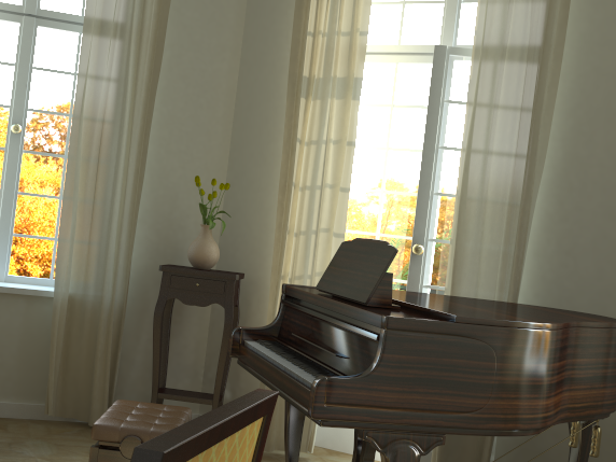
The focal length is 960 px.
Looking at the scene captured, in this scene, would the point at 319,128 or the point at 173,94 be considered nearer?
the point at 319,128

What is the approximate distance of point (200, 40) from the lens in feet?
21.5

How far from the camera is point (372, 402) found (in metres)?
3.56

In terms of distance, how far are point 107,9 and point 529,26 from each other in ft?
8.81

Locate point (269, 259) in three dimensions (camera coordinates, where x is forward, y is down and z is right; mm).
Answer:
(6433, 188, -258)

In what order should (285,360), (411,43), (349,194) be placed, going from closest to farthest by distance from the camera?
(285,360)
(349,194)
(411,43)

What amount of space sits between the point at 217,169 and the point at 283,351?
2.34 metres

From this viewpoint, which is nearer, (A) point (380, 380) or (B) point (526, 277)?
(A) point (380, 380)

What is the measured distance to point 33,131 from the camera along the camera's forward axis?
6.57 metres

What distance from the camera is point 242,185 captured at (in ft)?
21.6

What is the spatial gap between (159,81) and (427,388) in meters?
3.60

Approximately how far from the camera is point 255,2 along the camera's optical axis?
6608mm

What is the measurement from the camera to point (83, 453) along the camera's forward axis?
5572 millimetres

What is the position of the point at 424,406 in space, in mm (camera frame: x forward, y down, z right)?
(3626, 664, 442)

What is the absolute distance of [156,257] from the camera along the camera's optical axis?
257 inches

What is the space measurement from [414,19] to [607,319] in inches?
103

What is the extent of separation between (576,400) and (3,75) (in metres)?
4.35

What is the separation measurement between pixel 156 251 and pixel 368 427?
324cm

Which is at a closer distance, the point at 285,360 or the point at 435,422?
the point at 435,422

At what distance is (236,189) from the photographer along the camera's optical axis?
6596mm

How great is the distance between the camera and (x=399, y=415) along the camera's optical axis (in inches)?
142

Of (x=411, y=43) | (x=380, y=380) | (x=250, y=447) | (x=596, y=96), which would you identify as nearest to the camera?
(x=250, y=447)

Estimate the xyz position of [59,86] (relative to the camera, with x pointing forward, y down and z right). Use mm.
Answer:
(6607, -1004, -1727)
